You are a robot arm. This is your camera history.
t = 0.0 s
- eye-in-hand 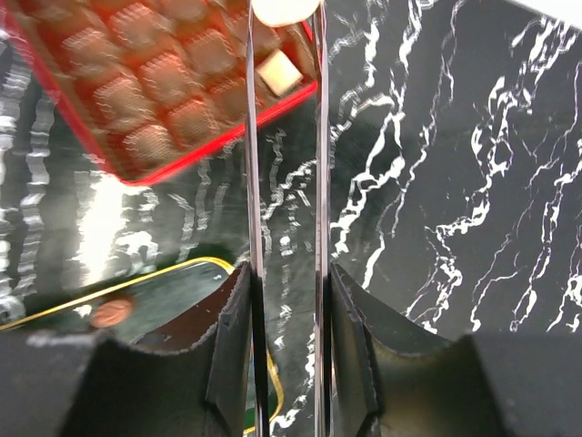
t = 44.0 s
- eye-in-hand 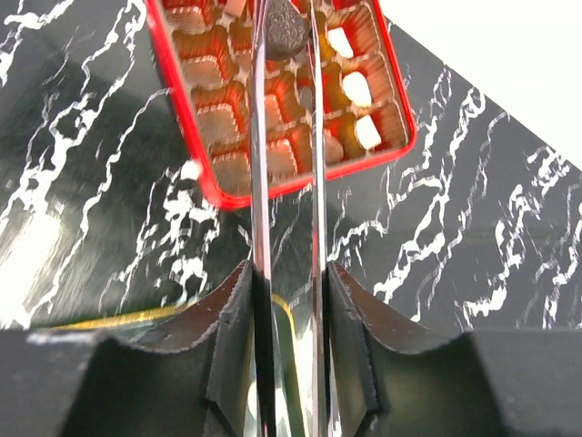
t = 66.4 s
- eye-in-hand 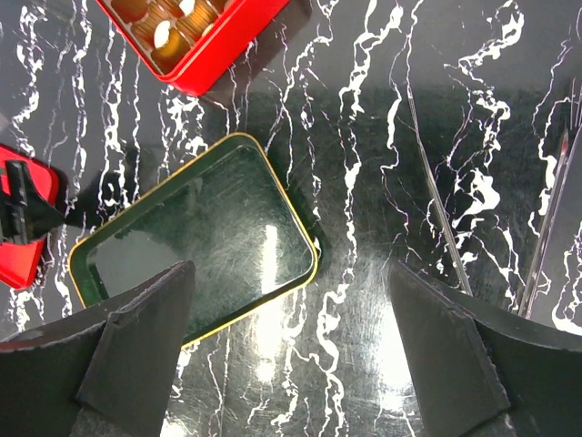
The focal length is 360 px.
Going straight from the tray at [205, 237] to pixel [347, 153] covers 19.2 cm.
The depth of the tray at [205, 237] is 42.3 cm.
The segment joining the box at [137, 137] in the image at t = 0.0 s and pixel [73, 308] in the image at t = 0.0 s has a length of 16.7 cm.
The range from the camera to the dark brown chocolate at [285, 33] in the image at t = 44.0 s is 14.1 cm.
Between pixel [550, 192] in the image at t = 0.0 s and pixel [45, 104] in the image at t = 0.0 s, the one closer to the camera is pixel [45, 104] in the image at t = 0.0 s.
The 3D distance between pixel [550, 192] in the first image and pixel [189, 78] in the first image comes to 38.8 cm.
